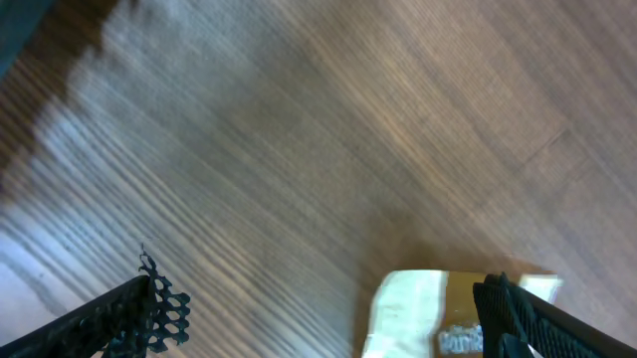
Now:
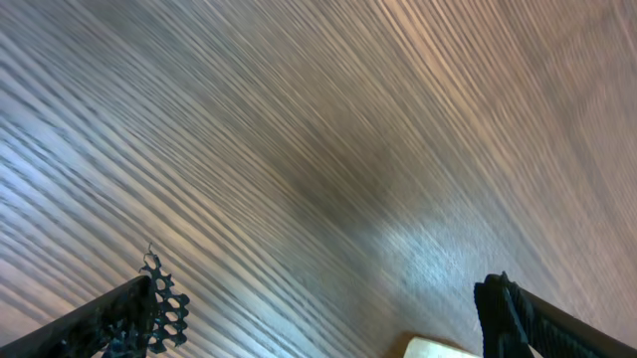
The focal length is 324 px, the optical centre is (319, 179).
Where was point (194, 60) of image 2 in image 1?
[272, 189]
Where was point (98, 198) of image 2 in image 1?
[207, 279]
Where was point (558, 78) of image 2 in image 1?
[536, 180]
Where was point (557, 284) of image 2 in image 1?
hidden
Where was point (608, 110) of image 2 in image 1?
[583, 200]
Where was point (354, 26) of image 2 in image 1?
[377, 160]
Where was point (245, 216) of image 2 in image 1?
[304, 290]
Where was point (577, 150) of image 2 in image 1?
[562, 231]
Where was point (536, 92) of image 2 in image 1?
[519, 192]
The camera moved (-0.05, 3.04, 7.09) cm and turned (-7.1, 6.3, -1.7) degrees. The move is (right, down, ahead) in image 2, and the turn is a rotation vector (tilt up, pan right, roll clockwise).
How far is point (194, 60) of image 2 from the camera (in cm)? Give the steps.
Match in image 1: (272, 189)
Lens distortion: small
With the camera's turn undone = (272, 189) rotated by (7.1, -6.3, 1.7) degrees = (235, 147)
Shift in y = 147 - 60 = 87 px
Pixels from centre = 147 - 179 = -32 px
Depth = (focal length × move down - pixels from centre × move ahead) / shift = (324 × 3.04 - (-32) × 7.09) / 87 = (984.96 - (-226.88)) / 87 = 1211.84 / 87 = 13.9 cm
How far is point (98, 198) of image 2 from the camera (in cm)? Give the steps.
Match in image 1: (207, 279)
Lens distortion: small
With the camera's turn undone = (207, 279) rotated by (7.1, -6.3, 1.7) degrees = (167, 236)
Shift in x = 167 - 98 = 69 px
Pixels from centre = 167 - 319 = -152 px
Depth = (focal length × move right - pixels from centre × move ahead) / shift = (324 × (-0.05) - (-152) × 7.09) / 69 = (-16.2 - (-1077.68)) / 69 = 1061.48 / 69 = 15.4 cm
